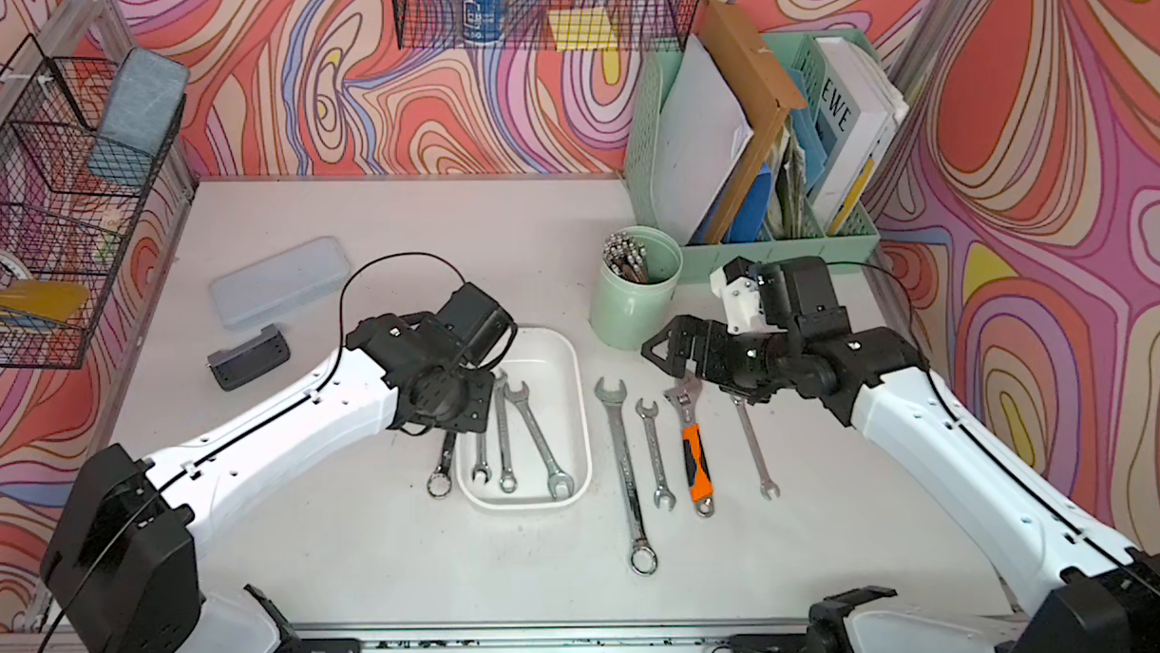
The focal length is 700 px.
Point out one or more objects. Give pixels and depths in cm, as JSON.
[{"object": "small chrome open wrench", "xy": [664, 495], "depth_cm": 87.8}, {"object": "long chrome combination wrench", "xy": [643, 558], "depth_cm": 82.9}, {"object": "orange handled adjustable wrench", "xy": [695, 457], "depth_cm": 89.7}, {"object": "thin chrome wrench", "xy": [767, 487], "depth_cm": 88.1}, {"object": "small grey plastic box", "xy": [230, 367], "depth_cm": 96.1}, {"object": "orange brown folder", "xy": [762, 95], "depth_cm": 86.7}]
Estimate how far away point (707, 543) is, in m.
0.851
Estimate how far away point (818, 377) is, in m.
0.584
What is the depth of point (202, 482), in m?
0.447
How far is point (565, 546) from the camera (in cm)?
84.1
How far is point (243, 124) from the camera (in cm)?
117.2
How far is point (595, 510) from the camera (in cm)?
87.1
